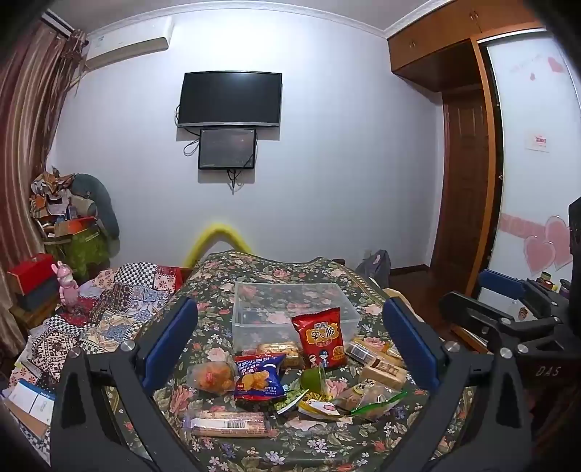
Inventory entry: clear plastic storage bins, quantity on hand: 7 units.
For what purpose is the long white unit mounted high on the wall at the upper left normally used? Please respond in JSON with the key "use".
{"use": "cooling or conditioning the air in a room"}

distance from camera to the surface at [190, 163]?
Around 1.43 metres.

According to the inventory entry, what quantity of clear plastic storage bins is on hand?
The quantity on hand is 7 units.

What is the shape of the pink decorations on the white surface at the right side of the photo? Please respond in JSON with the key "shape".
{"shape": "heart"}

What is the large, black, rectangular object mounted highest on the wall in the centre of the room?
It is a flat-screen display, such as a television or monitor.

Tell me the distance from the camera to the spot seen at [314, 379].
Around 0.29 metres.

